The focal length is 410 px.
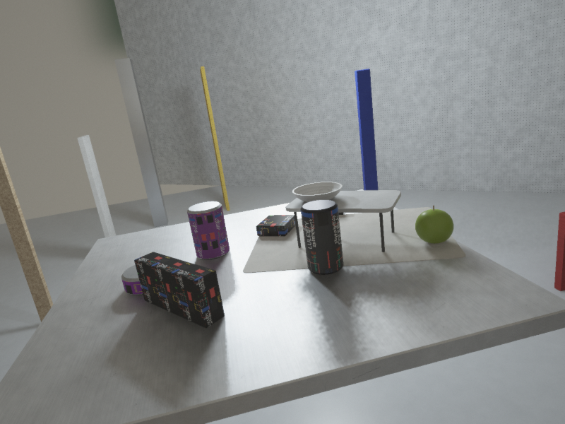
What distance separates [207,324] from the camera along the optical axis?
61.8 centimetres

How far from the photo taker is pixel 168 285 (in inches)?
25.67

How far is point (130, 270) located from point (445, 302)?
56.2cm

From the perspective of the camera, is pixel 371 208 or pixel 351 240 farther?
pixel 351 240

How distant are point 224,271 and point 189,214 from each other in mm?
142

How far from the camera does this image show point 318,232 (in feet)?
2.31

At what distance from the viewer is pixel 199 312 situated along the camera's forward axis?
61.4 cm

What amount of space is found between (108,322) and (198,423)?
0.28 metres

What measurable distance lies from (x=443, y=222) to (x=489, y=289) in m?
0.17

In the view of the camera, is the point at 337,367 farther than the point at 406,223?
No

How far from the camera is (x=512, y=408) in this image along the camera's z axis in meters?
1.39

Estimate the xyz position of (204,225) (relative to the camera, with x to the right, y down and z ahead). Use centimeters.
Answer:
(-16.1, 2.7, 84.5)

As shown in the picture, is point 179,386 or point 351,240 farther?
point 351,240

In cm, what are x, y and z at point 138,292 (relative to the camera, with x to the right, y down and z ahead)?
(-26.2, 14.6, 74.7)

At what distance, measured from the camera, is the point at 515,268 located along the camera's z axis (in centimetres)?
229.1

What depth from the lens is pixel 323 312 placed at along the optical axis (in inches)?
24.19

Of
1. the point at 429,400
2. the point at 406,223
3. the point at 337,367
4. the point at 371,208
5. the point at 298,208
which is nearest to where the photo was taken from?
the point at 337,367

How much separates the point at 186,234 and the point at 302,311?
51.8 cm

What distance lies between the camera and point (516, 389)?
146.4 centimetres

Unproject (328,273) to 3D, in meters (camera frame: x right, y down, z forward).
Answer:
(0.082, 0.108, 0.725)

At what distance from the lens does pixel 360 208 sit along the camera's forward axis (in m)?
0.77

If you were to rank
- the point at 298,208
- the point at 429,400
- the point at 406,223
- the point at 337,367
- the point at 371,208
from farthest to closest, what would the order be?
1. the point at 429,400
2. the point at 406,223
3. the point at 298,208
4. the point at 371,208
5. the point at 337,367

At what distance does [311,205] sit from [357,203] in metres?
0.13
